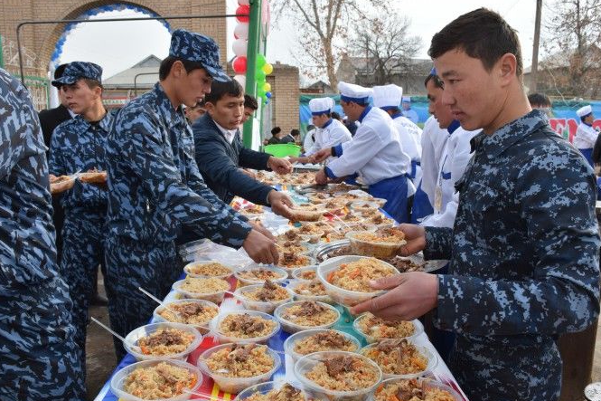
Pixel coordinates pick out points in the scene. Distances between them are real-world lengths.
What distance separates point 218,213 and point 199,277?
385 millimetres

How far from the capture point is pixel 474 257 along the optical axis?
4.85ft

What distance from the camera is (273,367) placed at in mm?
1555

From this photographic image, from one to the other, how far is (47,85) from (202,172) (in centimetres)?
1055

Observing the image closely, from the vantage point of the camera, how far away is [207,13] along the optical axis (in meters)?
14.4

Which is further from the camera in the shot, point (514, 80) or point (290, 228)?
point (290, 228)

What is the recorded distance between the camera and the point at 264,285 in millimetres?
2219

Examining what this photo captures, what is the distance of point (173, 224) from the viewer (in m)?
2.50

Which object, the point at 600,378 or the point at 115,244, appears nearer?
the point at 115,244

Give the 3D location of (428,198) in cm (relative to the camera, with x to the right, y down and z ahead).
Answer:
(125, -2, 451)

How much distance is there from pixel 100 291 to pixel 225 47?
35.3 feet

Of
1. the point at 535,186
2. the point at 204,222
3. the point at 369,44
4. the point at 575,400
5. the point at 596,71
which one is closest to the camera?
the point at 535,186

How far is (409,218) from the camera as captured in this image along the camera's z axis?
5.81 m

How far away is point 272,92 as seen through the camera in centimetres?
1663

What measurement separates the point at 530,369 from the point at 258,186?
7.55 ft

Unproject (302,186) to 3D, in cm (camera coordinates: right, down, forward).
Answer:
(2, -18, 571)

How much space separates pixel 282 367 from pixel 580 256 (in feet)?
3.27

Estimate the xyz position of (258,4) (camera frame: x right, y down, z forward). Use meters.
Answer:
(-0.71, -3.34, 7.93)

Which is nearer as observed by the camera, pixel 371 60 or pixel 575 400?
pixel 575 400

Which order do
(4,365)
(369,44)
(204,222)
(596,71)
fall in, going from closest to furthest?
1. (4,365)
2. (204,222)
3. (596,71)
4. (369,44)

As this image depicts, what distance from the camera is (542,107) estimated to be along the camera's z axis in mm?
5336

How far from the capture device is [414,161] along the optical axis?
6.89 m

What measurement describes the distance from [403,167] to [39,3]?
46.8 ft
